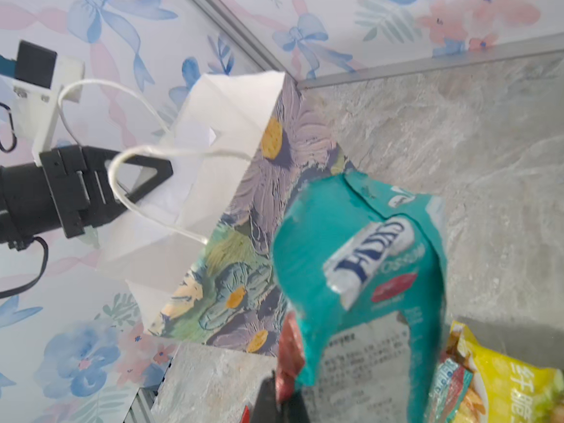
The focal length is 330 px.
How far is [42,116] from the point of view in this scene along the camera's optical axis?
26.6 cm

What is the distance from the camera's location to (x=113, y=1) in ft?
1.859

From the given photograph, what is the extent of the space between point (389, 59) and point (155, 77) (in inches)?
17.04

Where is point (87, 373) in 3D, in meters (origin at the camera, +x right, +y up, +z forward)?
(-0.381, -0.297, 0.639)

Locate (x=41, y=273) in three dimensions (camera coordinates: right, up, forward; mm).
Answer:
(-374, -90, 507)

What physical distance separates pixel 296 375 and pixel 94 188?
268mm

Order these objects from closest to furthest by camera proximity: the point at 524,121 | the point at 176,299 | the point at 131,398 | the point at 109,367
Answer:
the point at 176,299, the point at 524,121, the point at 109,367, the point at 131,398

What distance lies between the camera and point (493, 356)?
272 millimetres

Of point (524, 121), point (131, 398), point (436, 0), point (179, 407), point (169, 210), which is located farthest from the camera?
point (131, 398)

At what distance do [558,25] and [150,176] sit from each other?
1.634ft

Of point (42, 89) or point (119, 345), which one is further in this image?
point (119, 345)

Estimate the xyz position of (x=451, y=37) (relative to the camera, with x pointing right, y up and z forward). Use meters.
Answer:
(0.244, 0.237, 0.475)

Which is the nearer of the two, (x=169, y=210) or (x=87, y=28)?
(x=169, y=210)

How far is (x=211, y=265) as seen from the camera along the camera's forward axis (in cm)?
23.5

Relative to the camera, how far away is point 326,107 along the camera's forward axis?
2.089 ft

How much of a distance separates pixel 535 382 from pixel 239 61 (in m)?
0.706

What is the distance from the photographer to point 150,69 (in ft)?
2.031

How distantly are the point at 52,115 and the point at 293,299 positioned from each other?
0.283 m

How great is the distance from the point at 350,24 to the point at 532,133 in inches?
12.88

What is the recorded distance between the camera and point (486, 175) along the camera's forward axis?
378 mm

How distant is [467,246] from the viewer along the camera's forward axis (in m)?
0.361

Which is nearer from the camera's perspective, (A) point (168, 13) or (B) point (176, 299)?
(B) point (176, 299)

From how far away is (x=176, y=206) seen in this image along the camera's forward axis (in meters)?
0.339
